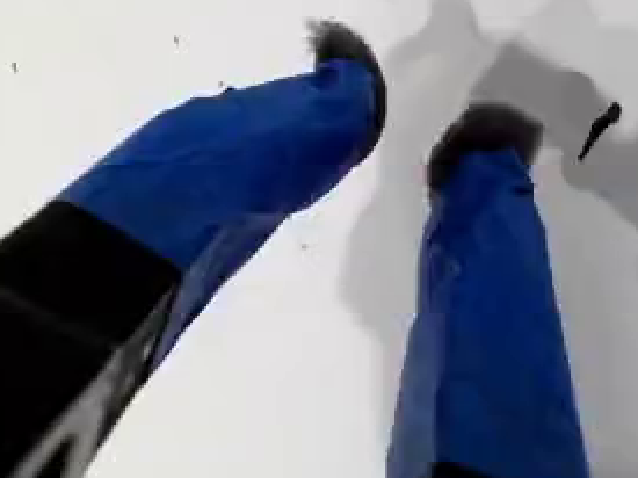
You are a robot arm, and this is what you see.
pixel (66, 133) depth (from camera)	220 millimeters.
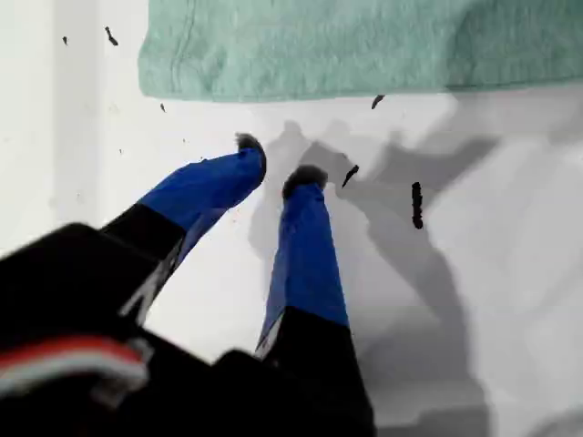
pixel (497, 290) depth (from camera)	159 millimeters.
